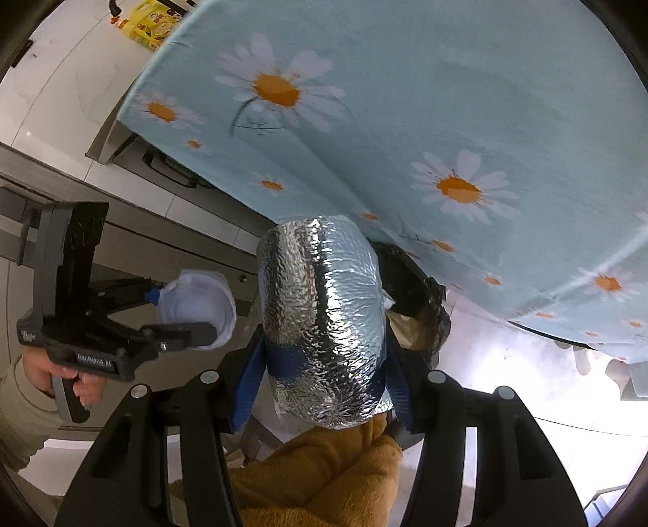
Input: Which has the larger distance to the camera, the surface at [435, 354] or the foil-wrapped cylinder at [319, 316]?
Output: It's the surface at [435, 354].
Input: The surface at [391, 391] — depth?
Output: The surface at [391, 391] sits about 8.5 centimetres away.
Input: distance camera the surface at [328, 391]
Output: The depth is 8.4 centimetres.
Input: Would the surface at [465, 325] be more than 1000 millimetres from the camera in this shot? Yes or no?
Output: no
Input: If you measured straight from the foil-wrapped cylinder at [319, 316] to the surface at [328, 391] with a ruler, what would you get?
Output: My estimate is 2.9 centimetres.
